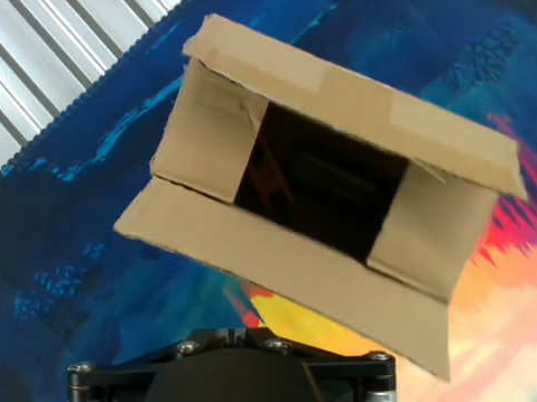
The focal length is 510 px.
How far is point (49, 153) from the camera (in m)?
0.464
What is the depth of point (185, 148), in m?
0.323
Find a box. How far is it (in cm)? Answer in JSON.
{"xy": [326, 184], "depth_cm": 43.4}
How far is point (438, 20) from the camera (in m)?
0.453
